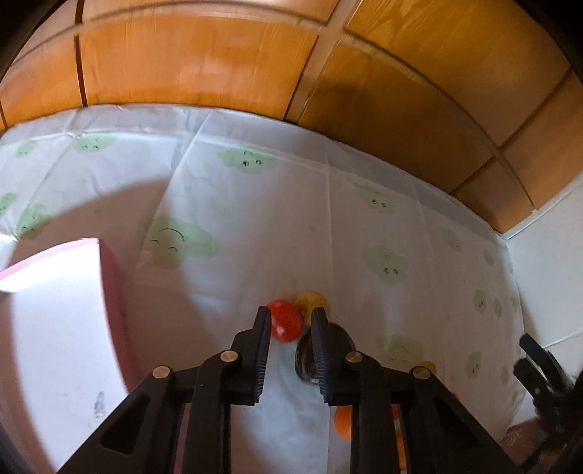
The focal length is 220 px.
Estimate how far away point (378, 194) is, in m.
0.277
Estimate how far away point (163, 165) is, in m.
0.188
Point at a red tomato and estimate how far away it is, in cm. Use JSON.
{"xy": [286, 318], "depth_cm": 14.7}
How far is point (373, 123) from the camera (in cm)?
28.2
